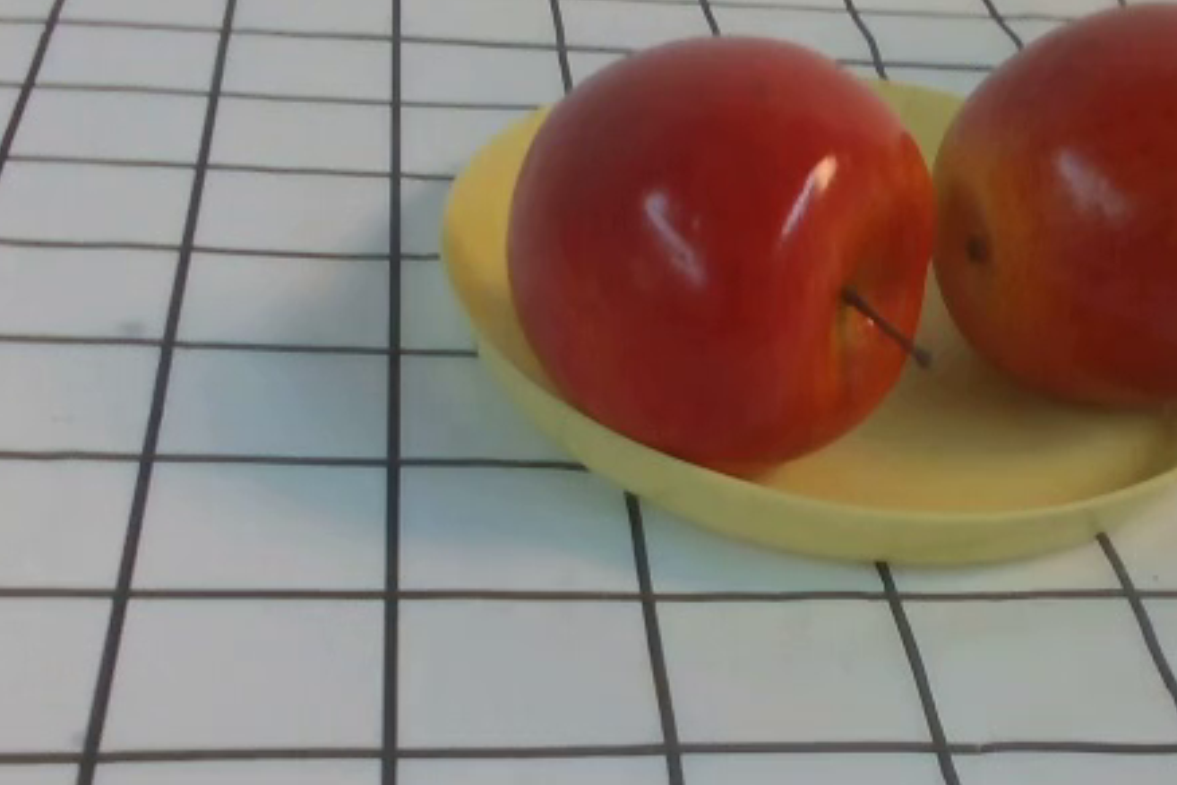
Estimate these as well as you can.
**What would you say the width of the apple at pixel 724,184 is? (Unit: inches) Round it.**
Probably around 3 inches.

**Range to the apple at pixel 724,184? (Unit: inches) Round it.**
I'd estimate 11 inches.

